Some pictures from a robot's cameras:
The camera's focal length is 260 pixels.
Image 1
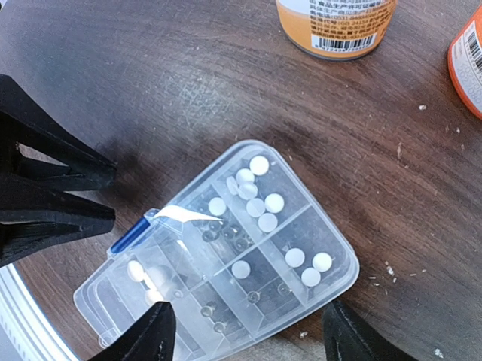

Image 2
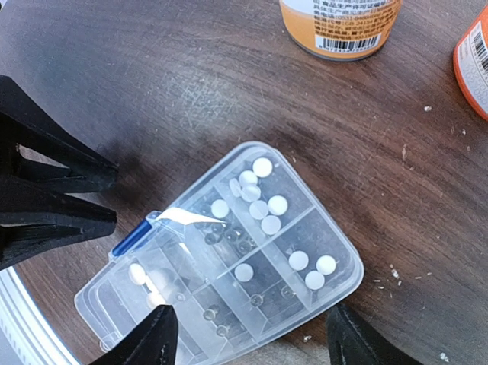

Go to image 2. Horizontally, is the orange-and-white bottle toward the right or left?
Right.

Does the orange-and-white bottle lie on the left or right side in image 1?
Right.

